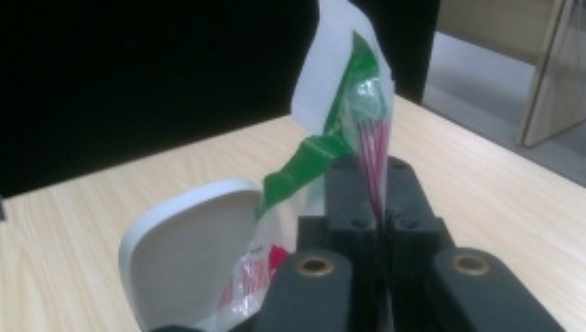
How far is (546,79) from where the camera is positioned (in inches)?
62.64

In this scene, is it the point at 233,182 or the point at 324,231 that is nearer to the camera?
the point at 324,231

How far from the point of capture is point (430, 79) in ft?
7.664

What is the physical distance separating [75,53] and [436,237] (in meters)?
0.899

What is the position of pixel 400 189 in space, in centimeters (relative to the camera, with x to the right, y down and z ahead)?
(2.2, 0.5, 9.4)

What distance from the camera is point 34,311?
14.66 inches

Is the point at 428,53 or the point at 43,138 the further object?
the point at 428,53

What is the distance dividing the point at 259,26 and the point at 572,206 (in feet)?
2.406

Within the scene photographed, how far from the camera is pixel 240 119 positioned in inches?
42.25

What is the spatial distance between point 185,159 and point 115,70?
43.4cm

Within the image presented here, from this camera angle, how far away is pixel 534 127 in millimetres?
1696

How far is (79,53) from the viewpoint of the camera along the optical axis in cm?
85.1

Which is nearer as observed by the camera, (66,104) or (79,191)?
(79,191)

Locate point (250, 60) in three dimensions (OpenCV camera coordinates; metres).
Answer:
(-0.093, -0.235, 1.024)

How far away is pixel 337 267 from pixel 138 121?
948 mm

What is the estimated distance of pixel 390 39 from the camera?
128.8 cm

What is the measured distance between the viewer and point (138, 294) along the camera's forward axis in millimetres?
198

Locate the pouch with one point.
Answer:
[352,113]
